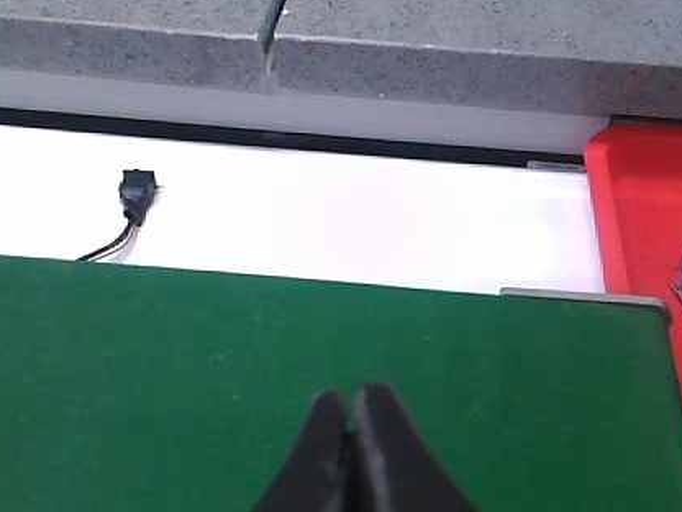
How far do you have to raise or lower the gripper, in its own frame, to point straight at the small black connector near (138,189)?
Down by 0.084 m
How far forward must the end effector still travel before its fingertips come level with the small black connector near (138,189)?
Around 0.391 m
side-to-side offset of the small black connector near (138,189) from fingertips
Left by 0.137 m
